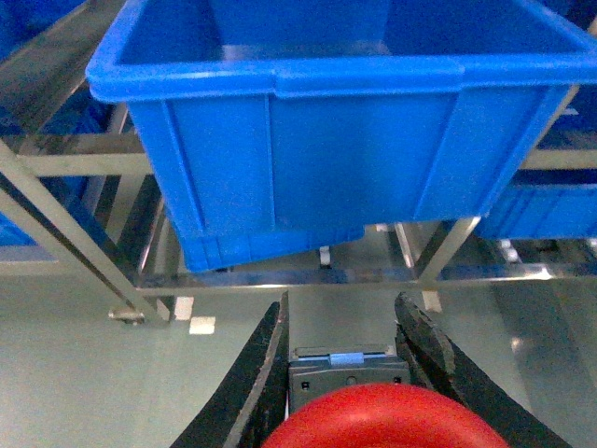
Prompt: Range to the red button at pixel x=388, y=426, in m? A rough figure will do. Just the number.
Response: 0.06

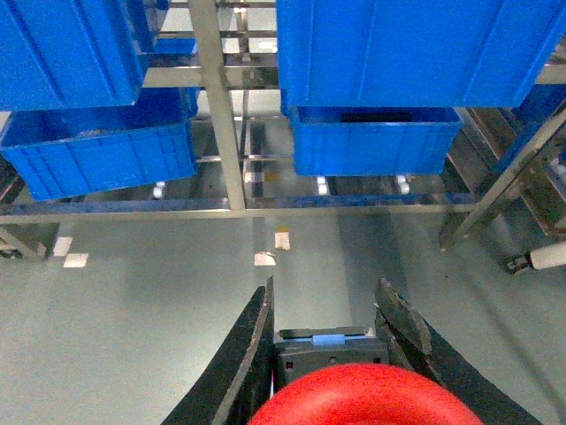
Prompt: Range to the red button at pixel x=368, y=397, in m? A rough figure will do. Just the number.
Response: 0.06

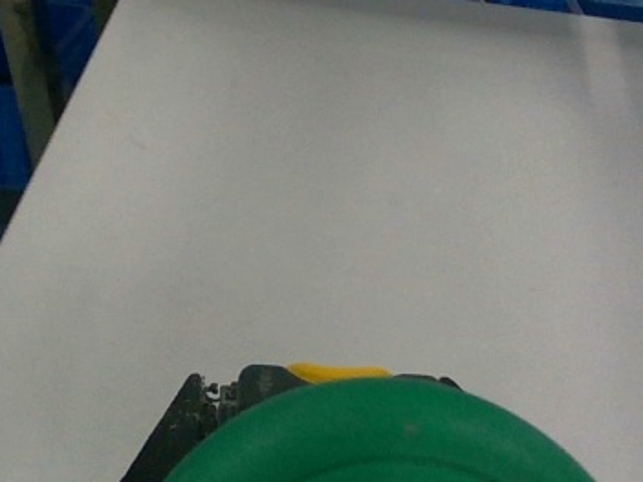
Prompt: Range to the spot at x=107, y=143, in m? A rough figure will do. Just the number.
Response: 0.41

